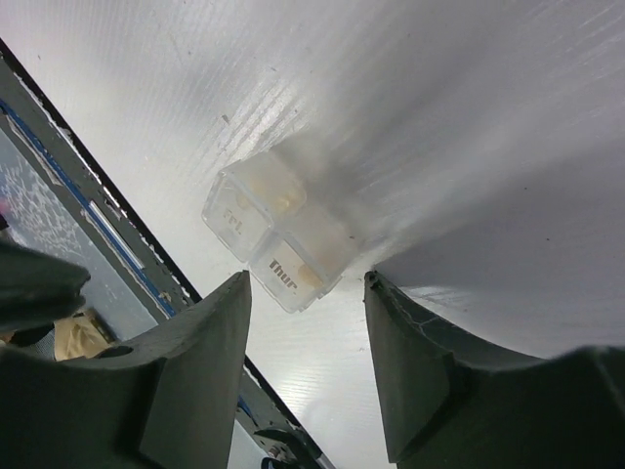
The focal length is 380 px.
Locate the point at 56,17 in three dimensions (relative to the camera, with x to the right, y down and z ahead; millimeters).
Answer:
(-130, -111, 192)

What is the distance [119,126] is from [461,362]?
0.22 m

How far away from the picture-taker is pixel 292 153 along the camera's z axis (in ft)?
0.46

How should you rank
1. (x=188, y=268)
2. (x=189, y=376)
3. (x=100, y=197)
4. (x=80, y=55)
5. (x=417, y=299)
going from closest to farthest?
(x=189, y=376) < (x=417, y=299) < (x=80, y=55) < (x=188, y=268) < (x=100, y=197)

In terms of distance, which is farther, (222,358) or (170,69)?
(170,69)

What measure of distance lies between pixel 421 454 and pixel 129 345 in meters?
0.07

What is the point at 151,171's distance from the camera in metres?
0.22

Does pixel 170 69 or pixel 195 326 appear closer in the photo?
pixel 195 326

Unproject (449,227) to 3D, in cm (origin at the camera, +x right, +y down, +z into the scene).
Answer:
(4.1, -0.3, 11.5)

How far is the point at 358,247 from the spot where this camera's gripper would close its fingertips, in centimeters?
2.4

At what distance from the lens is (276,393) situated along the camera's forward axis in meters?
0.29

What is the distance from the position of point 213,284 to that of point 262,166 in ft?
0.43

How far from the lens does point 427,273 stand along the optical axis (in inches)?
5.12

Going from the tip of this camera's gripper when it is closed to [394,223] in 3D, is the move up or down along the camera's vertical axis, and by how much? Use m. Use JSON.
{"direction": "up", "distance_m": 0.021}

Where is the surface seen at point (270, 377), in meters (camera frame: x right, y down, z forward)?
(-0.031, 0.105, 0.281)

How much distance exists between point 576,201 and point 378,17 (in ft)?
0.21

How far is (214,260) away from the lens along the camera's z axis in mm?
230

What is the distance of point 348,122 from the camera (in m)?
0.12

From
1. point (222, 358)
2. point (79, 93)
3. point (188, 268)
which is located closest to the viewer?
point (222, 358)

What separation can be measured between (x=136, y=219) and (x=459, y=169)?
24.0 centimetres

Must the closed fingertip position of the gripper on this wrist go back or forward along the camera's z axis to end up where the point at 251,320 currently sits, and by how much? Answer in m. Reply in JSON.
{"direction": "forward", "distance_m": 0.095}

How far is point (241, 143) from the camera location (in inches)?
6.06

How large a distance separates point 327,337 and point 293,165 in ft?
0.32

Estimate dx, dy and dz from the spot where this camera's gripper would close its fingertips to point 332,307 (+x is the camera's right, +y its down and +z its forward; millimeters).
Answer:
(11, 16, 28)

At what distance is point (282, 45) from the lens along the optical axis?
11.6cm

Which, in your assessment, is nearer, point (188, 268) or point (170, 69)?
point (170, 69)

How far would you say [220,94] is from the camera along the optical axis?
146 mm
